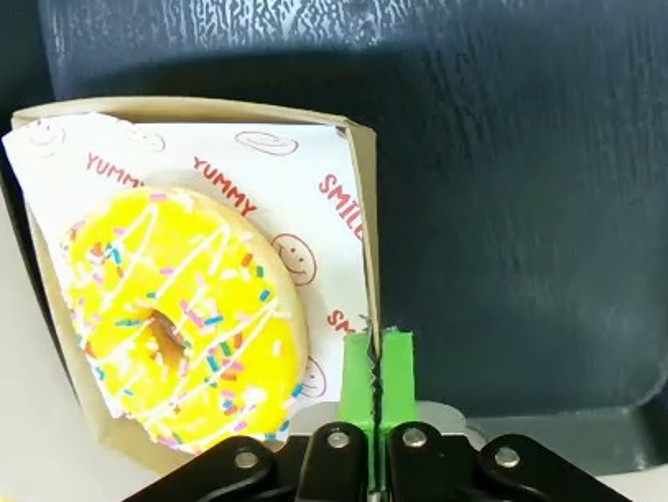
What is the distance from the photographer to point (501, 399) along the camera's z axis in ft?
0.832

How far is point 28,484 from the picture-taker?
1.185 feet

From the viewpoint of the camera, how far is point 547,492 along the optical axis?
0.290ft

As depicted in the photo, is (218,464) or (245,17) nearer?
(218,464)

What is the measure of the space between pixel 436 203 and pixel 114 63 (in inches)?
5.14

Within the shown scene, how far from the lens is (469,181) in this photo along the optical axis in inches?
8.17

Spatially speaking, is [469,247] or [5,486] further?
[5,486]

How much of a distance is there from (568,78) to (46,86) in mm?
195

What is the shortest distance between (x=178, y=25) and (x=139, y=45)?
18 millimetres

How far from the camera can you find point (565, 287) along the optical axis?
0.730ft

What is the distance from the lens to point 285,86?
0.659 ft

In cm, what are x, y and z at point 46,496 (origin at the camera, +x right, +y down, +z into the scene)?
(-20.2, 17.4, 36.4)

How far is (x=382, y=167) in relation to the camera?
0.688 feet

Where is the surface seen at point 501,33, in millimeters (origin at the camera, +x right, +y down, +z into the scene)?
(55, -71, 182)

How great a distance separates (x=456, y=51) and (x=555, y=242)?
0.266 feet

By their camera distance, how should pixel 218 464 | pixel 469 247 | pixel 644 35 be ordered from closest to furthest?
pixel 218 464 < pixel 644 35 < pixel 469 247

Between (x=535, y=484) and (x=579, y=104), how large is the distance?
0.142m

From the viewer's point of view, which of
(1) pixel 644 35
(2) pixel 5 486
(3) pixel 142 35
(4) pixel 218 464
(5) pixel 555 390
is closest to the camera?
(4) pixel 218 464

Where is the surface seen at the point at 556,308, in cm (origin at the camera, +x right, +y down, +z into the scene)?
(8.9, 2.4, 22.8)

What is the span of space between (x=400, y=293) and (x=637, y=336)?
104 mm

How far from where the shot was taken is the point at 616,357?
23.6cm

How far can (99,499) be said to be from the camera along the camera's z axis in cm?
35.0

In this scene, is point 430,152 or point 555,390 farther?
point 555,390
